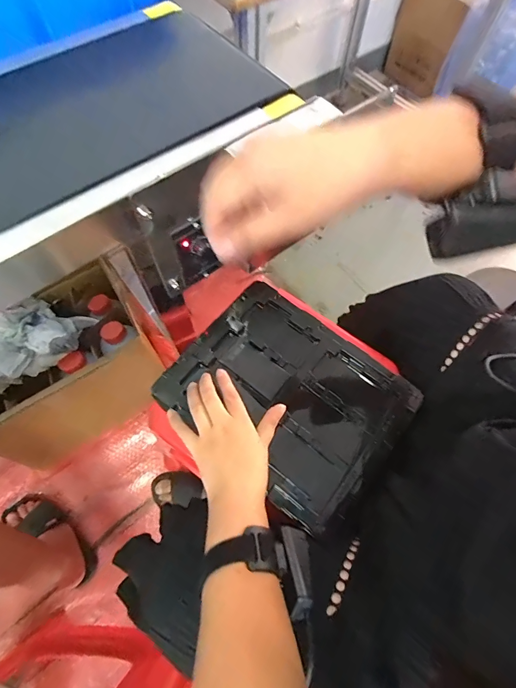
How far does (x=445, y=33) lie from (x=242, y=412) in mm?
1844

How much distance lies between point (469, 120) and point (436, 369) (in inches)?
12.81

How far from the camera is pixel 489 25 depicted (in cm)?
120.9

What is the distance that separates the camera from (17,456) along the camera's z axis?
78.2 cm

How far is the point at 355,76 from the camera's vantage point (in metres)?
1.46

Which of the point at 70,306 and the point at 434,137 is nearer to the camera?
the point at 434,137

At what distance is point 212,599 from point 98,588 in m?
0.75

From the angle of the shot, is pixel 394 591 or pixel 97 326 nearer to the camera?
pixel 394 591

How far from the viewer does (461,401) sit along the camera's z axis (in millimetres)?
442

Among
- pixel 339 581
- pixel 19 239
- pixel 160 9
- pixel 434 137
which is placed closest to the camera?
pixel 434 137

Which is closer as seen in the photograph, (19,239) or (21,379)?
(19,239)

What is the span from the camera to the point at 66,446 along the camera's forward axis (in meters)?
0.86

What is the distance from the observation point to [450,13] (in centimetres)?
137.8

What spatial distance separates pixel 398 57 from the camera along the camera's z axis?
5.089 feet

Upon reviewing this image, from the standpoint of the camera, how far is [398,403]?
0.46m

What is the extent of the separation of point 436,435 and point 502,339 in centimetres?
14.9

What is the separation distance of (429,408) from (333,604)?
0.25 meters

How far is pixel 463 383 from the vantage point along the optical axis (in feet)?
1.47

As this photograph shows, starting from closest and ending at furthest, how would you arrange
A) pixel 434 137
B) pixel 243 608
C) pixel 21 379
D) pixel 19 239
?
pixel 434 137 → pixel 243 608 → pixel 19 239 → pixel 21 379

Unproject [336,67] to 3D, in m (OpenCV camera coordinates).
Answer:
(0.327, -1.155, 1.494)

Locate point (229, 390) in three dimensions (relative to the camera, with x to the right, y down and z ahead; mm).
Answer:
(-33, 54, 419)

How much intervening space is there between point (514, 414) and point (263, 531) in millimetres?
312

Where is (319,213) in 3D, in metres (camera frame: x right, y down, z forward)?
(0.037, -0.079, 0.217)
